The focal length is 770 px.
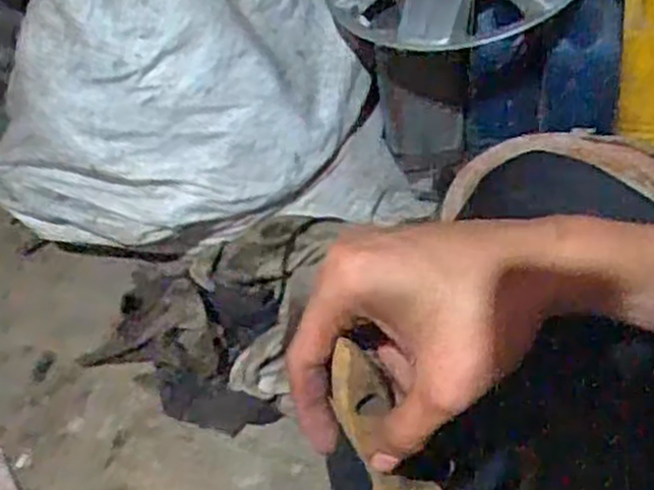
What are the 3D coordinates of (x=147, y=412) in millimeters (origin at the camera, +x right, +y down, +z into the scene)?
(-190, 183, 906)

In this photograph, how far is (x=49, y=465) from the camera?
89.4cm

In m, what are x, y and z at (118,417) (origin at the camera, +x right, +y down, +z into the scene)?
(-0.221, 0.187, 0.908)

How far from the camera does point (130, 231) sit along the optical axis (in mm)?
970

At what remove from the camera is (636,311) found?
31.8 cm

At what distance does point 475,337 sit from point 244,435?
2.012 ft

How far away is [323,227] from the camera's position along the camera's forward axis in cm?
99.0

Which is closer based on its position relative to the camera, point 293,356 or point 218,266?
point 293,356

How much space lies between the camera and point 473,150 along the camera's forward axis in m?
1.08

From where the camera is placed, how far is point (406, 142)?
107.3 cm

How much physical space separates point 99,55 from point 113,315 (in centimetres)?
30.7

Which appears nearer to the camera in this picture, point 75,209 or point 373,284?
point 373,284

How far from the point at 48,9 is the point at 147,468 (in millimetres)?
501

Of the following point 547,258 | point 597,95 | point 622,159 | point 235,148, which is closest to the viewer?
point 547,258

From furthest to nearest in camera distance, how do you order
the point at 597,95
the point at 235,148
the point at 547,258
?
the point at 597,95 → the point at 235,148 → the point at 547,258

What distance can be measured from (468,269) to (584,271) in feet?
0.16

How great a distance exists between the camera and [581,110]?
1.04 m

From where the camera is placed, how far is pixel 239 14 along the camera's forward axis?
928 millimetres

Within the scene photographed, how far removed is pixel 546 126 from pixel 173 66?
20.28 inches

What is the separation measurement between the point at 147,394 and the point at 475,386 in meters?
0.68

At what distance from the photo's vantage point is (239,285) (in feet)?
3.09

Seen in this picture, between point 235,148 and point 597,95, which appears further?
point 597,95

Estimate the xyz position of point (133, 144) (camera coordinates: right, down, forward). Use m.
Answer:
(-0.213, -0.115, 0.924)
